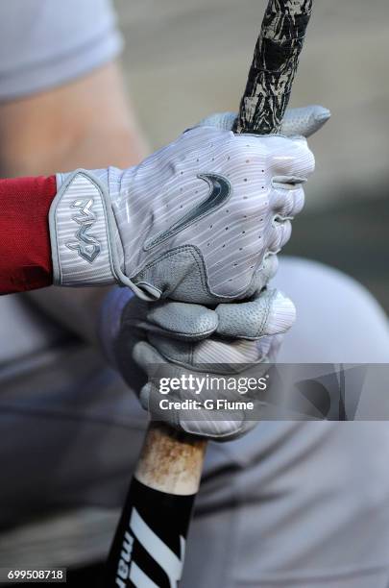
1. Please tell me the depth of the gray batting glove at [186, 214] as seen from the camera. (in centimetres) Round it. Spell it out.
eighty-one centimetres
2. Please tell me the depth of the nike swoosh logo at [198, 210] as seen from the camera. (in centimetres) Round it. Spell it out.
eighty centimetres
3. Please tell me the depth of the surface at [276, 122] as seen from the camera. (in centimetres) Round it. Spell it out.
eighty-two centimetres
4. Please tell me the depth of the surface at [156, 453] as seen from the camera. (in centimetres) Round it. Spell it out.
eighty-seven centimetres
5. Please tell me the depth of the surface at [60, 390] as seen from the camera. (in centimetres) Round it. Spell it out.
one hundred fourteen centimetres
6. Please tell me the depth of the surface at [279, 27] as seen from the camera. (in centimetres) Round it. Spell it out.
seventy-eight centimetres
